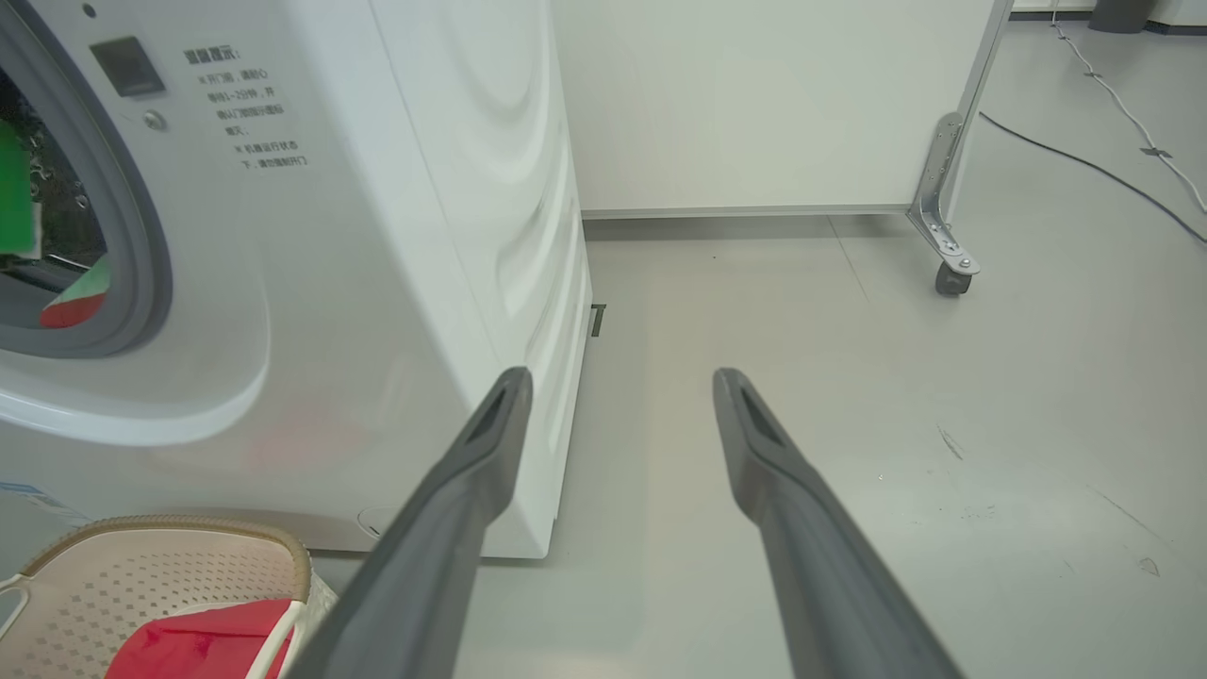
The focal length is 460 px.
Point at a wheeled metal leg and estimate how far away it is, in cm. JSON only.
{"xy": [957, 270], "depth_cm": 69.8}
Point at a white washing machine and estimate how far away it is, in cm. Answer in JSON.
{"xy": [312, 144], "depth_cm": 18.4}
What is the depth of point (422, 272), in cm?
24.0
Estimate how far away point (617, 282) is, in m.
0.860
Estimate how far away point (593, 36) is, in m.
0.673
